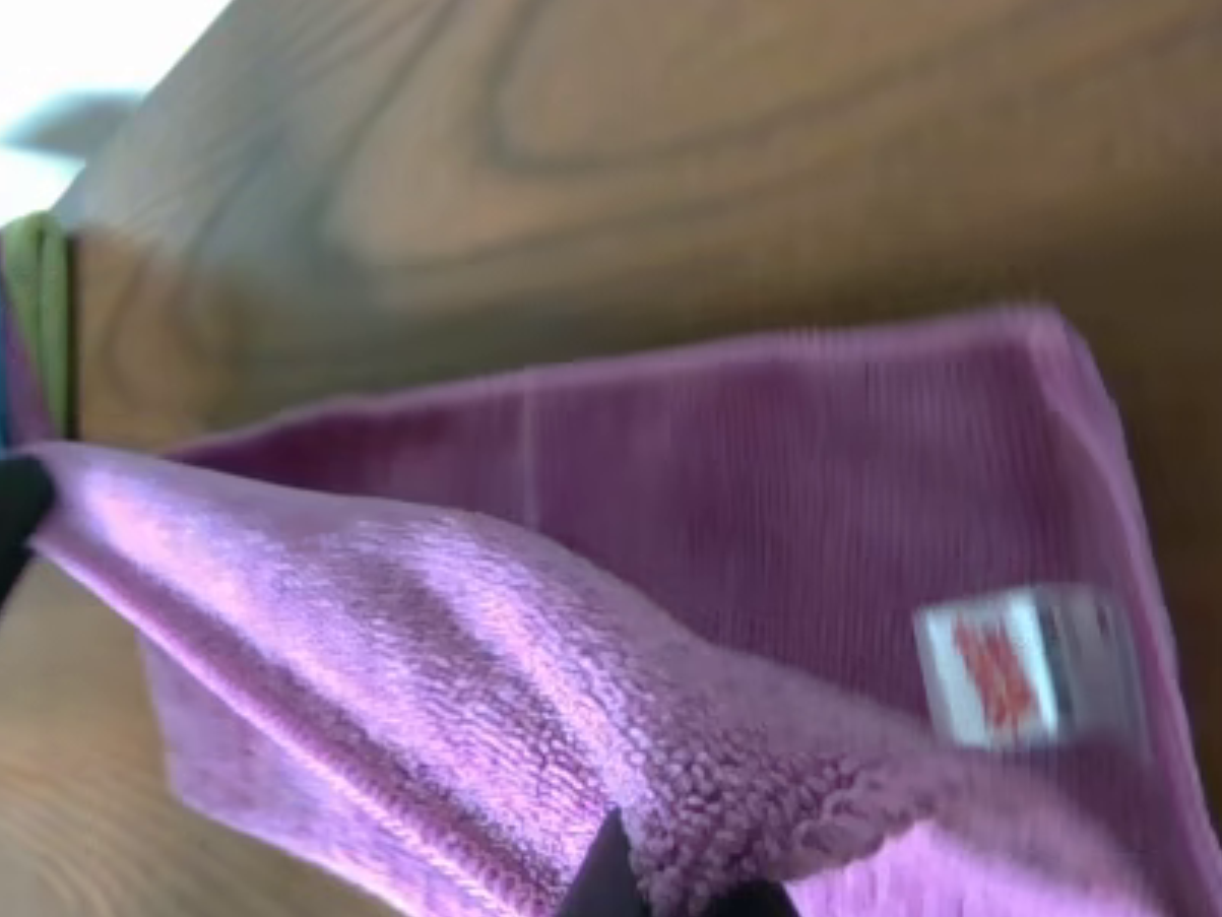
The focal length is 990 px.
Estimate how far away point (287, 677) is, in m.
0.210
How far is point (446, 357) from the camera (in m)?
0.250
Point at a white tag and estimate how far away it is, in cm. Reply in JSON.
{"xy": [1025, 647], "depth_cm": 13.8}
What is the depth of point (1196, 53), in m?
0.129
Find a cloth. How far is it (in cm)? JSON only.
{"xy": [31, 236], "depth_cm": 46.4}
